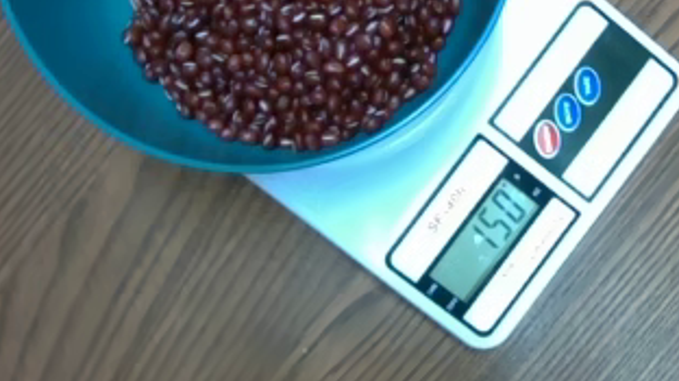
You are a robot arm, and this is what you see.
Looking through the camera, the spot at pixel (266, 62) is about 0.278 metres away.
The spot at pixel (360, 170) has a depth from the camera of 0.302 metres.
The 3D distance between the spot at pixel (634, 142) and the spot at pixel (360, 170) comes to 0.118 metres.
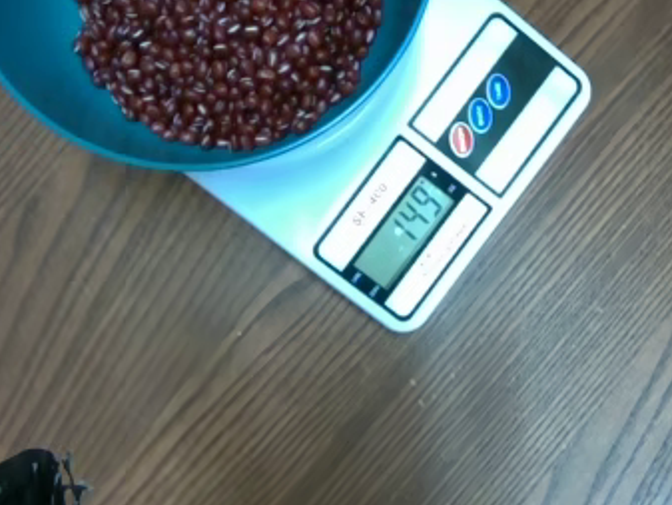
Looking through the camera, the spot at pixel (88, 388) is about 0.323 metres away.
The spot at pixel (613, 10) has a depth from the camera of 0.314 metres.
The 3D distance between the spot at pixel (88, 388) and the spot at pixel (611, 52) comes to 0.305 metres.
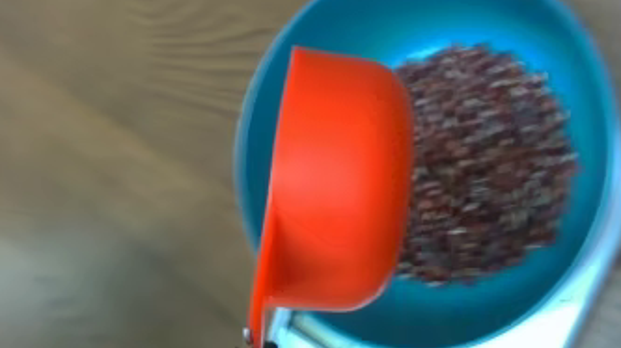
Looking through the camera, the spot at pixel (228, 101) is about 0.442 metres away.
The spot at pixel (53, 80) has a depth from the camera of 0.565 metres.
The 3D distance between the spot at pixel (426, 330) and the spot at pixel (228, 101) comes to 0.240 metres.
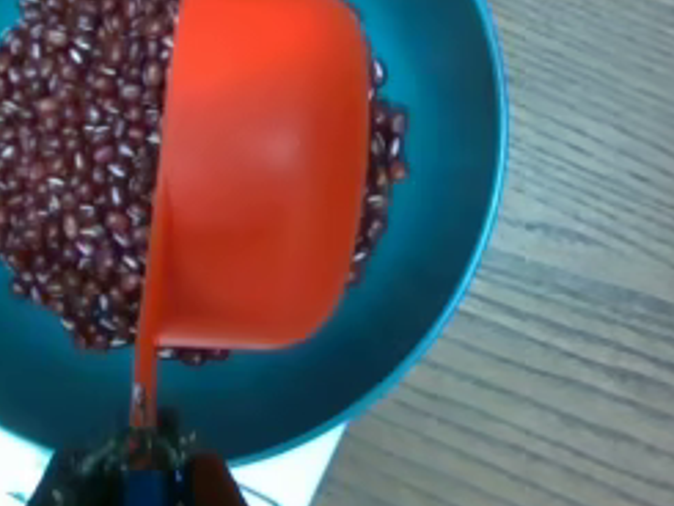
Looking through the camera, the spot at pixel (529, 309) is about 0.314 metres away.
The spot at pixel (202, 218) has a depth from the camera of 0.114 metres.
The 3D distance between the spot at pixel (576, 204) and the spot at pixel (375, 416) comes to 0.097 metres.
